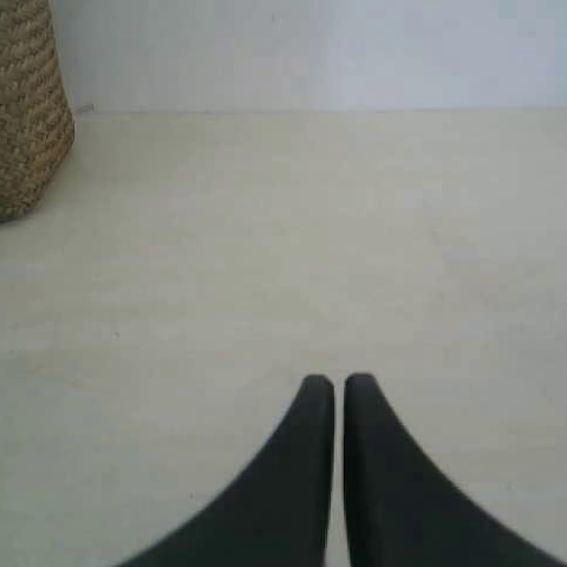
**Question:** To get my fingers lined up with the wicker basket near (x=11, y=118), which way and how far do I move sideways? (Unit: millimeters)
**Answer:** 244 millimeters left

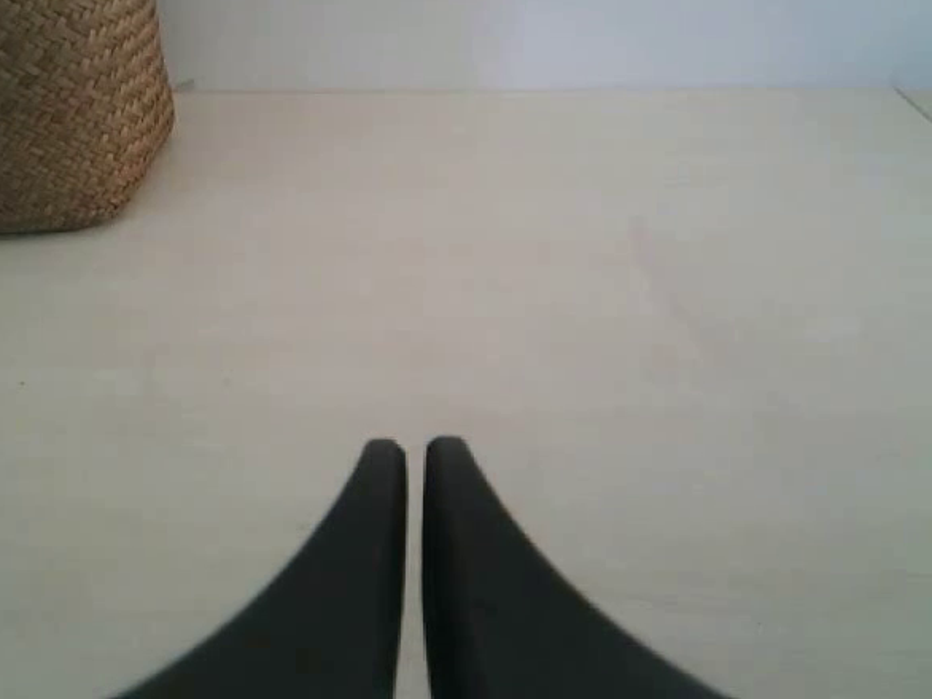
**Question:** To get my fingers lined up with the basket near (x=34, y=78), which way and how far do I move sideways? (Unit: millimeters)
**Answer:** 206 millimeters left

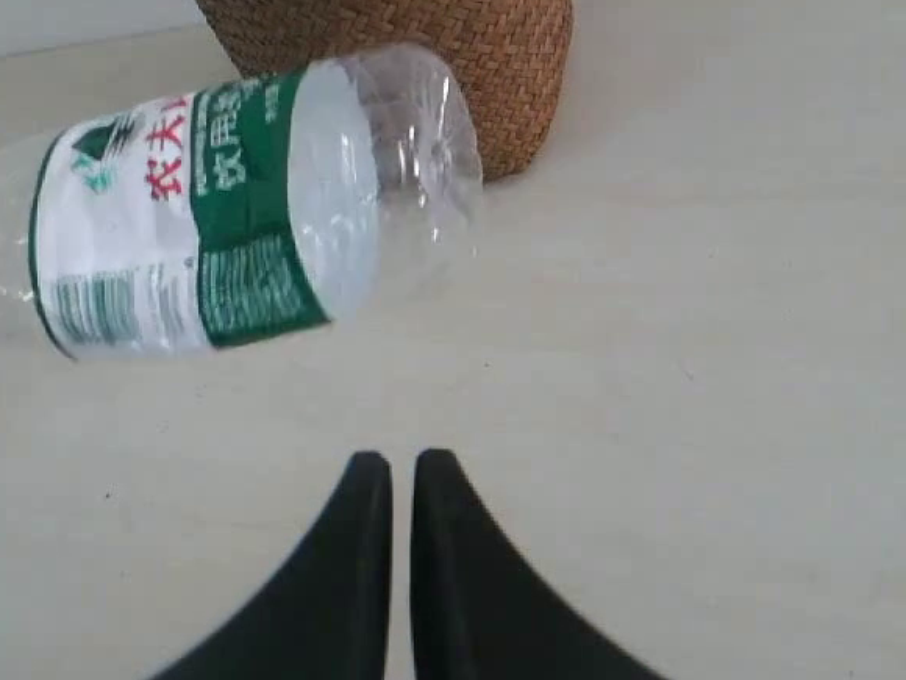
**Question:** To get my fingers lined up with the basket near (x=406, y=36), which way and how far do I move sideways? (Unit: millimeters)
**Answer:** 6 millimeters right

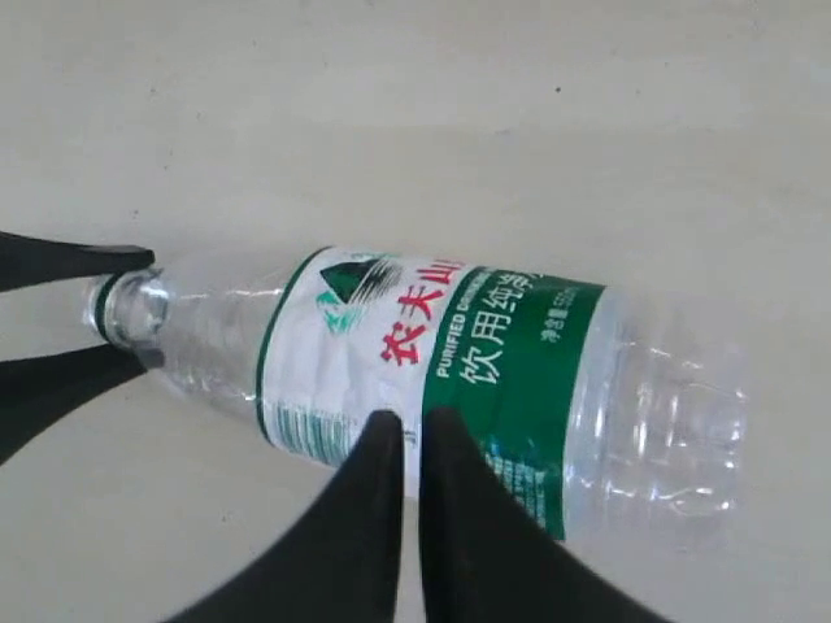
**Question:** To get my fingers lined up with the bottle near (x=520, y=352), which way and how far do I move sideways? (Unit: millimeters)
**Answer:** 26 millimeters right

